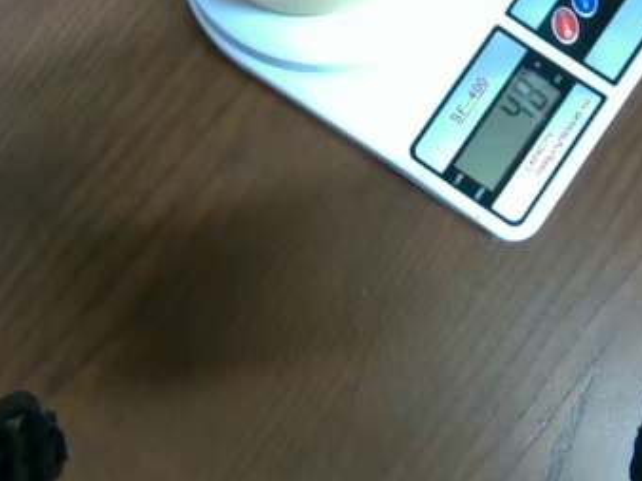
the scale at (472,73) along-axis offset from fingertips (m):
0.188
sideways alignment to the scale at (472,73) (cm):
5.1 right
